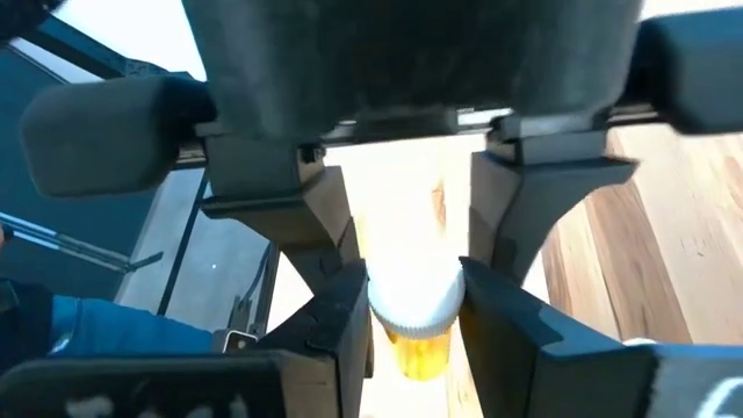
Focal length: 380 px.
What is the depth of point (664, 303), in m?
0.282
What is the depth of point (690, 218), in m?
0.300
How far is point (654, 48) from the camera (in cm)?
8.7
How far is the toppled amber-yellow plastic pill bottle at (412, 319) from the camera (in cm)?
9.1
